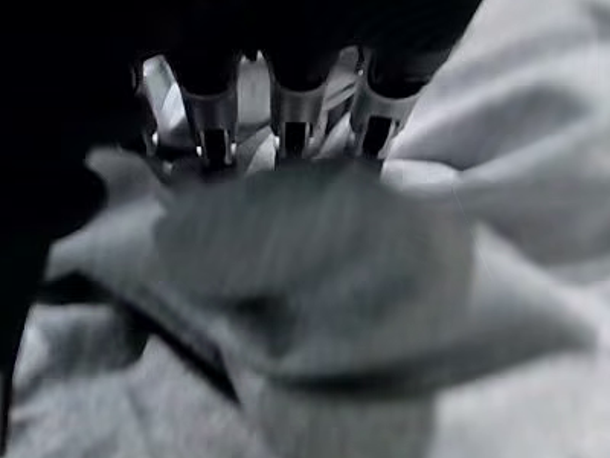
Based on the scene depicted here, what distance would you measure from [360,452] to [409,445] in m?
0.011

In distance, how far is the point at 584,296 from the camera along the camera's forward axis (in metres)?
0.152

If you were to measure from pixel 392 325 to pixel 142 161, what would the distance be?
0.081m

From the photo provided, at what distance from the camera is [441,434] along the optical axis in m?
0.112

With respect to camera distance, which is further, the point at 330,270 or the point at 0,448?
the point at 330,270

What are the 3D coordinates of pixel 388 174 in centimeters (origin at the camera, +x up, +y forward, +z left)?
(1.7, 16.8, -2.7)

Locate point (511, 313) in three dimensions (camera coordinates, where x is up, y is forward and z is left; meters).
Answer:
(-0.021, 0.122, -0.049)

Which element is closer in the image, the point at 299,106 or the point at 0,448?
the point at 0,448

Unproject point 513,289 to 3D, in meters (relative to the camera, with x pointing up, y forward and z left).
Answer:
(-0.015, 0.124, -0.049)

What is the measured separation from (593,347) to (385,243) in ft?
0.206

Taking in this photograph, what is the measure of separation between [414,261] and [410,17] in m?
0.053

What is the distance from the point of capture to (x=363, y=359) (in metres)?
0.113

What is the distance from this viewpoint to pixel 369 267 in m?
0.115

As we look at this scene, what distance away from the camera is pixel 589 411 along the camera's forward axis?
0.128 m

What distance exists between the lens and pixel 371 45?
91 mm

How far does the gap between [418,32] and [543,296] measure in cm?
7.5

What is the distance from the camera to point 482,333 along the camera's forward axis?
0.395ft

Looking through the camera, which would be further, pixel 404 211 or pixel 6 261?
pixel 404 211

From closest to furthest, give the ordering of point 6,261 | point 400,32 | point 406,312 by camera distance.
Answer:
point 6,261 → point 400,32 → point 406,312

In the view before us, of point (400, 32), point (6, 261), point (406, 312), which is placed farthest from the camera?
point (406, 312)

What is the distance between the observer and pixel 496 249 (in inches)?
5.09

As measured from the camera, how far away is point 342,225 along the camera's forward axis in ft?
0.374
